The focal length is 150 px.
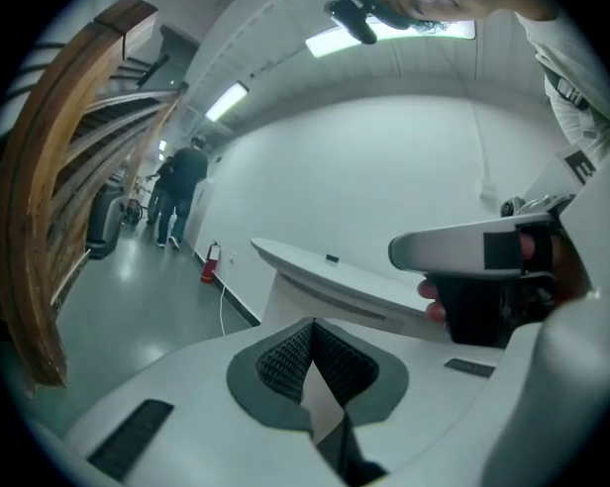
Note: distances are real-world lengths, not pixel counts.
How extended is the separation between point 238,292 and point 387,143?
1.638 meters

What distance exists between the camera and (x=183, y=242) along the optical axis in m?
2.352

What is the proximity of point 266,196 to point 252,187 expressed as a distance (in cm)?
32.1

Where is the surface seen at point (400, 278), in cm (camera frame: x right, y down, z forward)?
(45.7, 16.9, 63.1)

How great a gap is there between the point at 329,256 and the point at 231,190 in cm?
175.4

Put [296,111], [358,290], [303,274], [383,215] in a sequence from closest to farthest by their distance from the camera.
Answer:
[358,290] → [303,274] → [383,215] → [296,111]

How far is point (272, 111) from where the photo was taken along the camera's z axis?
1781 millimetres

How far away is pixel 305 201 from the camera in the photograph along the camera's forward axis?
1052mm

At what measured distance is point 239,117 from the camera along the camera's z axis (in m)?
2.078

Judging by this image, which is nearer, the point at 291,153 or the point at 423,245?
the point at 423,245

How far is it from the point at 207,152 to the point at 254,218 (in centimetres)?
325.2

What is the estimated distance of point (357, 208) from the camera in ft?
2.718

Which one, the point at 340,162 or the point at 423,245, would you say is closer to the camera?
the point at 423,245

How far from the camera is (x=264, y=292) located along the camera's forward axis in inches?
42.06

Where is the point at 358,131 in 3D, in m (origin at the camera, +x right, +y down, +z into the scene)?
(0.395, -0.844, 0.927)

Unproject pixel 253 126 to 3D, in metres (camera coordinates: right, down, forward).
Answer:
(-0.844, -1.876, 1.983)

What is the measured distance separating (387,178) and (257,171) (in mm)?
1303

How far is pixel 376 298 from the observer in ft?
0.541

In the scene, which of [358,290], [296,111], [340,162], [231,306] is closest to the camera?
[358,290]

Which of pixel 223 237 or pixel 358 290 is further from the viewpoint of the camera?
pixel 223 237

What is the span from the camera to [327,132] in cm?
109.9

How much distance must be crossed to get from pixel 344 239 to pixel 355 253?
11.3 cm

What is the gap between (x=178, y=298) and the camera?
993mm
